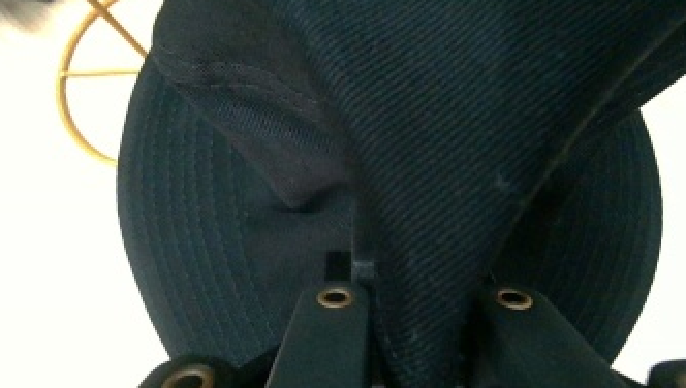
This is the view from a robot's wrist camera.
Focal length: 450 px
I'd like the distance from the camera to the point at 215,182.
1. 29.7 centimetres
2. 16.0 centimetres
2
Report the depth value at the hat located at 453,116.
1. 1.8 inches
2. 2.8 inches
2
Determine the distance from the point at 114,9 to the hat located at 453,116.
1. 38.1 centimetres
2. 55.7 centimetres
1
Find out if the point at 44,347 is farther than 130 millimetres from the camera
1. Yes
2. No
1
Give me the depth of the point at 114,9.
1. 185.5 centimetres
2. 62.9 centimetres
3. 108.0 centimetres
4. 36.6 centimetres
4
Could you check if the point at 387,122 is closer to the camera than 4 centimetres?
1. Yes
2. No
2
